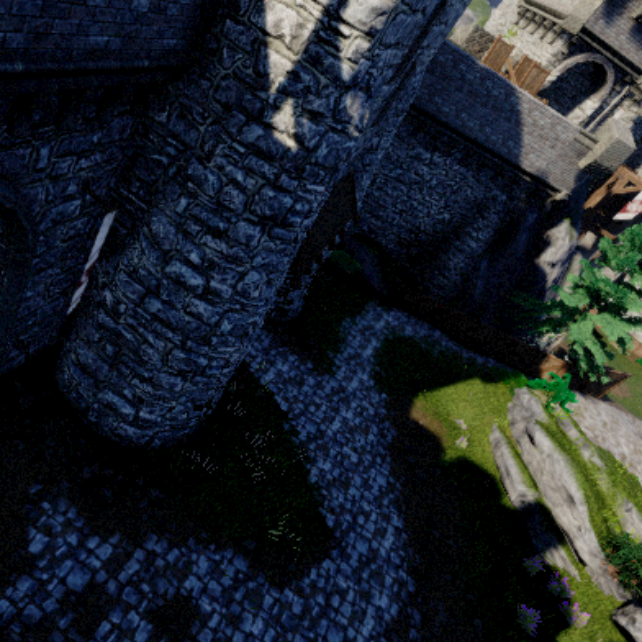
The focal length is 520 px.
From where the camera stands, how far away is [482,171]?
27050mm

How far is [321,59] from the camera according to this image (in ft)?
29.1

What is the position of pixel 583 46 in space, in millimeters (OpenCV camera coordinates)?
(12626, -13542, 28219)

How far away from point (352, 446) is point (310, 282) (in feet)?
24.3

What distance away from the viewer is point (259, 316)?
11740 mm

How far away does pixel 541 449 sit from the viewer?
67.5 ft

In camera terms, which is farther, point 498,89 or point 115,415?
point 498,89

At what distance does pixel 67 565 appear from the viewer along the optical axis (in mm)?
10038

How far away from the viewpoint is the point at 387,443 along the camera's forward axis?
62.5 ft

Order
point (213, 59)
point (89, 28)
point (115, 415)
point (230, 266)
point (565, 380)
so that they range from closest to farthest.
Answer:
point (89, 28), point (213, 59), point (230, 266), point (115, 415), point (565, 380)

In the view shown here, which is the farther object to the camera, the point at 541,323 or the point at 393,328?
the point at 541,323

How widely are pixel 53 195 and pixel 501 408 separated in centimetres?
1966

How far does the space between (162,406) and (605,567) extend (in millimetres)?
14720

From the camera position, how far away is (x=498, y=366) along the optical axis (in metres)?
26.7

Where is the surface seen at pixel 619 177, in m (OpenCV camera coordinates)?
(22.00, -10.83, 43.64)

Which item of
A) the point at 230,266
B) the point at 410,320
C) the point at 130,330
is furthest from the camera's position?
the point at 410,320

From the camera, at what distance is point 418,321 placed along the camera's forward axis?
91.0ft

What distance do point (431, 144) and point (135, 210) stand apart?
705 inches

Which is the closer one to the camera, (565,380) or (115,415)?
(115,415)

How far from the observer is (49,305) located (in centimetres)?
1181

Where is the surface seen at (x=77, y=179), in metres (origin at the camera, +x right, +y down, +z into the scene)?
(-4.66, -2.71, 9.39)

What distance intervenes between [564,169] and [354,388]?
15.9 metres

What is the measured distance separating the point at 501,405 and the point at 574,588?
7340 mm
